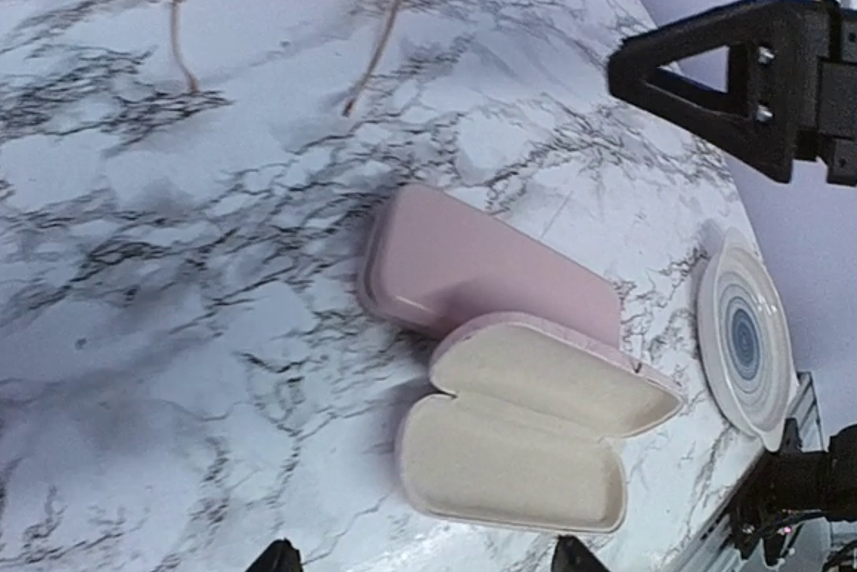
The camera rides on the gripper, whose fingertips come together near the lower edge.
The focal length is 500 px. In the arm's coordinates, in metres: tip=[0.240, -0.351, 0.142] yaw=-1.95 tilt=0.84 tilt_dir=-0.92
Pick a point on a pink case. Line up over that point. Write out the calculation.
Pink case: at (446, 264)
Where the gripper would land: (277, 493)
Gap right in the image ≈ 0.071 m
Gap up in the image ≈ 0.107 m
Image right, in the arm's axes = (cos(yaw), sin(yaw)) = (cos(-1.95), sin(-1.95)) = (-0.370, -0.929)
Image up, in the arm's axes = (-sin(yaw), cos(yaw)) = (0.929, -0.370)
Move = gap right × image right + gap up × image up = 0.071 × (-0.370, -0.929) + 0.107 × (0.929, -0.370) = (0.073, -0.106) m
Goal = tip + move = (0.240, -0.351) + (0.073, -0.106) = (0.313, -0.457) m
Distance to move = √(0.073² + (-0.106)²) = 0.129 m
Lined up before the move (within 0.02 m)? 0.129 ≥ 0.02, so no
